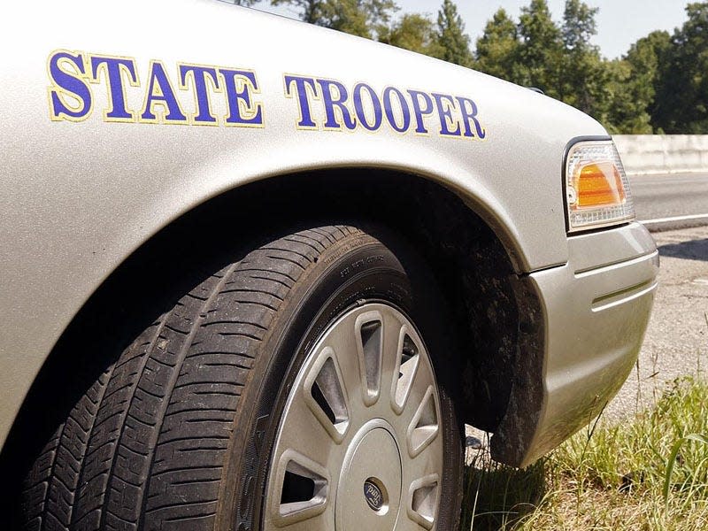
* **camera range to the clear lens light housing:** 2.57m
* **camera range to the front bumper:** 2.51m
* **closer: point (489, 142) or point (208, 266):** Point (208, 266)
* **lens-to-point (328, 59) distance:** 2.08m
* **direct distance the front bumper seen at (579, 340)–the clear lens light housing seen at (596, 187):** 0.33m
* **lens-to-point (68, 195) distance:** 1.76m
